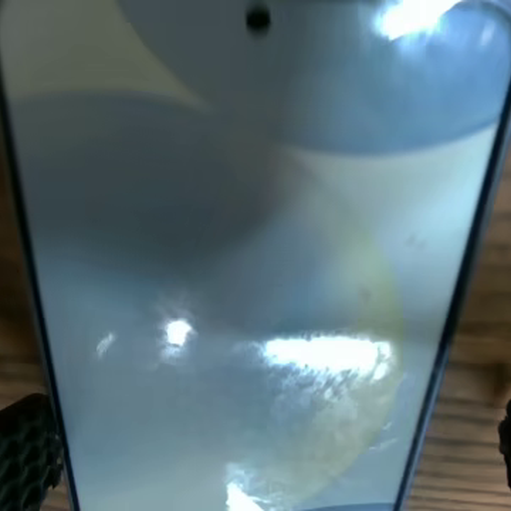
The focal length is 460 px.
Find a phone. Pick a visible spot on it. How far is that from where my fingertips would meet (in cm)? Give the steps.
Where the fingertips would meet: pixel (263, 419), depth ≈ 9.5 cm
Phone: pixel (256, 141), depth ≈ 7.0 cm
Forward = object depth − fingertip depth = 7.0 − 9.5 = -2.5 cm
Right of the fingertips ≈ -0.1 cm
Down from the fingertips ≈ -5.1 cm
Total distance = √(forward² + right² + down²) = √((-2.5)² + (-0.1)² + (-5.1)²) = 5.7 cm
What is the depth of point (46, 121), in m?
0.068
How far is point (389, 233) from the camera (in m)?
0.077
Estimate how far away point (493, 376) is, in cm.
10.0
